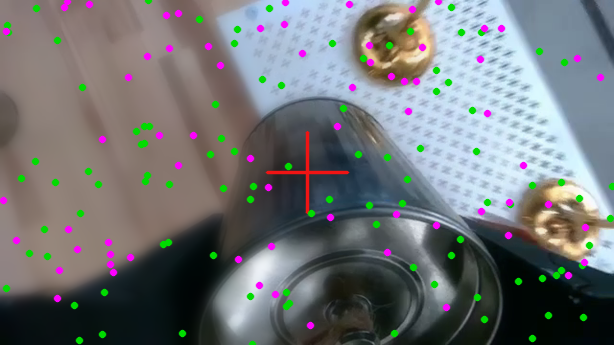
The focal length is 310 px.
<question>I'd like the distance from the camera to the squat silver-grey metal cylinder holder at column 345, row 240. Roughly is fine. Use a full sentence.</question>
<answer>The estimated depth of the squat silver-grey metal cylinder holder at column 345, row 240 from the camera is 0.07 m.</answer>
